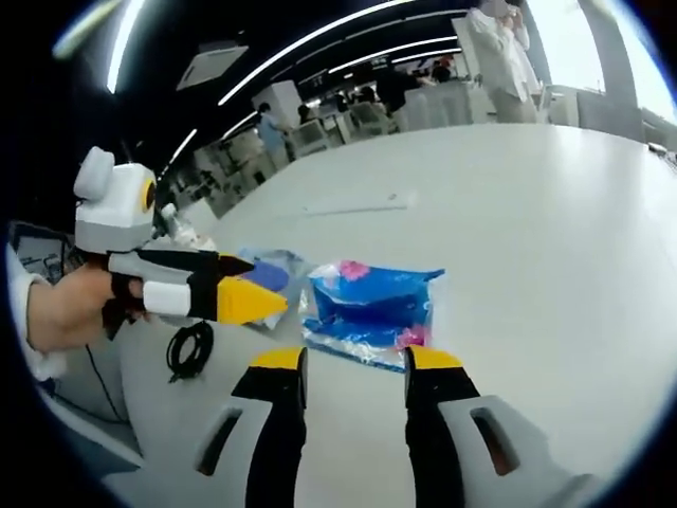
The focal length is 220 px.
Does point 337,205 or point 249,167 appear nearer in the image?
point 337,205

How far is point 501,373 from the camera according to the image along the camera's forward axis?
0.400ft

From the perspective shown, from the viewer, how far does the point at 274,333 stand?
0.771ft

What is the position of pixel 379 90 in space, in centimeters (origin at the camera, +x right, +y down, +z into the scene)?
(31.5, -181.5, 213.1)

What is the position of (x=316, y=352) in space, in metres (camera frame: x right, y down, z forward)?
(-0.034, 0.104, 0.200)

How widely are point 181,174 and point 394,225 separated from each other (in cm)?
564.8

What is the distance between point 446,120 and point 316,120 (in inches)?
77.86

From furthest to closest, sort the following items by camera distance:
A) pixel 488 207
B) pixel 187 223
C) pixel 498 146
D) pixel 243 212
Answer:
pixel 243 212 → pixel 498 146 → pixel 187 223 → pixel 488 207

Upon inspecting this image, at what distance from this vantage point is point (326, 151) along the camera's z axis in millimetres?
1004

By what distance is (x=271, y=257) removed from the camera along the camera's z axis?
1.185ft

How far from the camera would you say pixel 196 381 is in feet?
0.66

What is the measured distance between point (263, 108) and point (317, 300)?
3.99 metres

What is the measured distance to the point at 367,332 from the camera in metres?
0.20

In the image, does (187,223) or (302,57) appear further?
(302,57)

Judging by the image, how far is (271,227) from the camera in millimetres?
486

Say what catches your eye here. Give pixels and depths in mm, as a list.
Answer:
- blue pack [369, 306]: 193 mm

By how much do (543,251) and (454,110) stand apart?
130.7cm

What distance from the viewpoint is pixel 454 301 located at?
19.3cm
